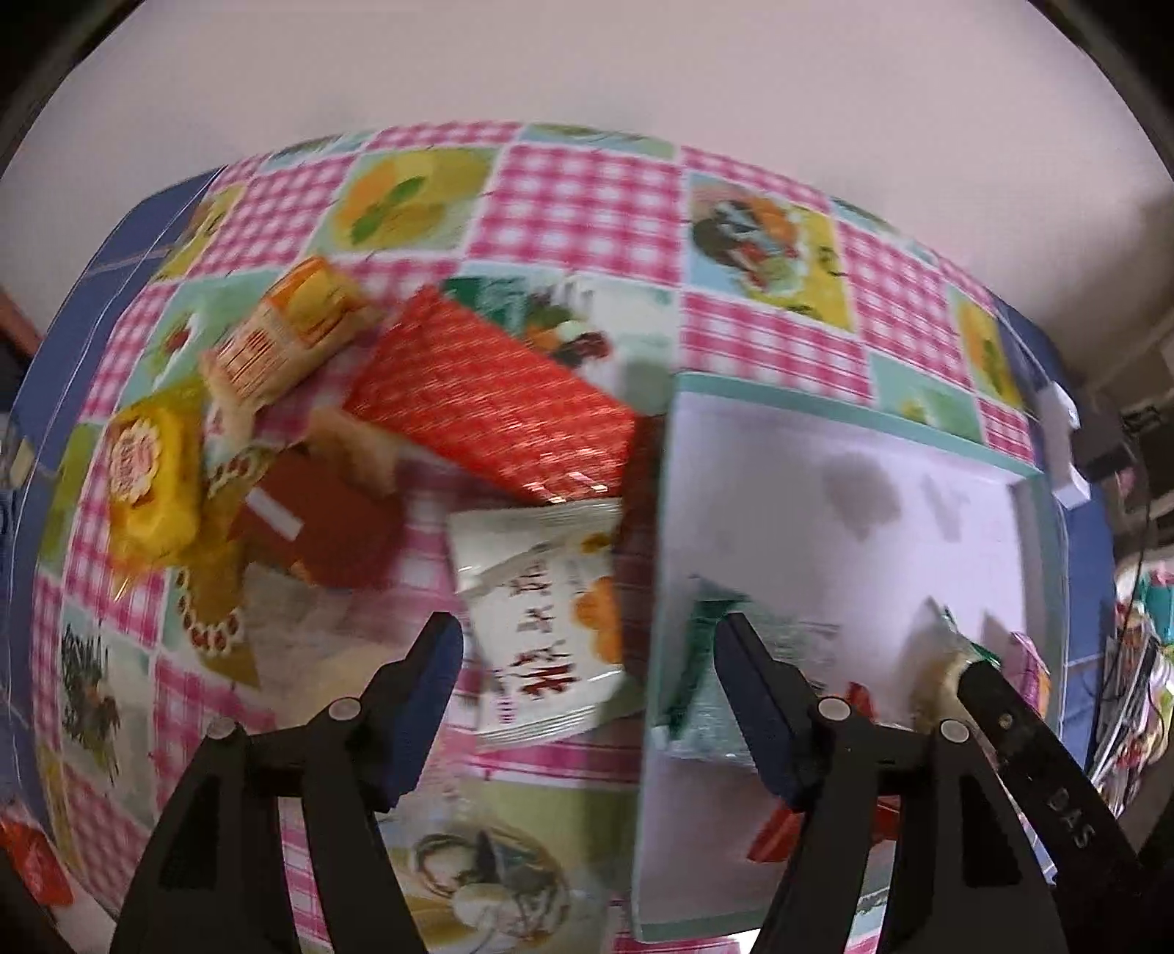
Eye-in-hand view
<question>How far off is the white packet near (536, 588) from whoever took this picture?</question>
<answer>around 15.9 cm</answer>
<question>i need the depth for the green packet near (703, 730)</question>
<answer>around 13.8 cm</answer>
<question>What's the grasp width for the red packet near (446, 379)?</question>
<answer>around 5.3 cm</answer>
